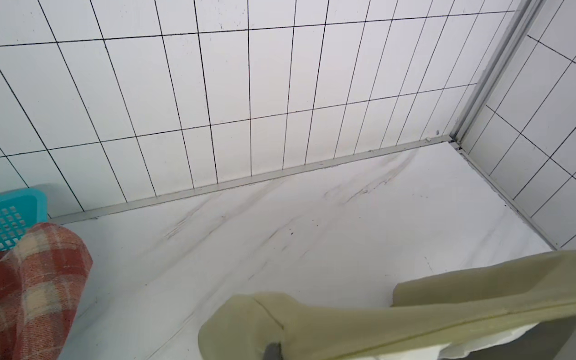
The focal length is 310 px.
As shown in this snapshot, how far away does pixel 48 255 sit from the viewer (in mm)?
383

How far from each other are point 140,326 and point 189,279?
0.093m

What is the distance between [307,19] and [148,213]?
1.438ft

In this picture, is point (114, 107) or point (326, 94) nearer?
point (114, 107)

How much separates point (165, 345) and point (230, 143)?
36.4cm

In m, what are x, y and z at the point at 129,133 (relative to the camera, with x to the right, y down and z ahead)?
(-0.284, -0.079, 0.552)

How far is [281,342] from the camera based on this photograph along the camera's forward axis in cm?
9.3

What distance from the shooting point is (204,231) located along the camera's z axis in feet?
1.852

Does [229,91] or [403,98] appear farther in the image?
[403,98]

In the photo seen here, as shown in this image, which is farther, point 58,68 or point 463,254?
point 463,254

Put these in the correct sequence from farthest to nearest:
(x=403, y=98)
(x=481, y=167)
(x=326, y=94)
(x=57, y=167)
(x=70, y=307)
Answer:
1. (x=481, y=167)
2. (x=403, y=98)
3. (x=326, y=94)
4. (x=57, y=167)
5. (x=70, y=307)

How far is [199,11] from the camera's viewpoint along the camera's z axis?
0.457 meters

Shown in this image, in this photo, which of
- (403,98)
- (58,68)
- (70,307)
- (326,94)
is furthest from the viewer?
(403,98)

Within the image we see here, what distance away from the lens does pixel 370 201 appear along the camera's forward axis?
2.073 ft

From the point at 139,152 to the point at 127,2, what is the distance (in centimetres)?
25.1

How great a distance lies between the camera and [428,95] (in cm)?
75.9

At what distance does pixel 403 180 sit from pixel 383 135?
16.2 centimetres

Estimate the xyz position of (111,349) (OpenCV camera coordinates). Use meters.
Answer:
(-0.254, 0.227, 0.435)

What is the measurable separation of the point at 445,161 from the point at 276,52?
1.481ft

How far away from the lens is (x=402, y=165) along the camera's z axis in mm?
700

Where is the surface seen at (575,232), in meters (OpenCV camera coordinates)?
(0.594, 0.101, 0.636)

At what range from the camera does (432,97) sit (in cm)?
76.8

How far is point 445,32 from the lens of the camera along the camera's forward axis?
2.151ft
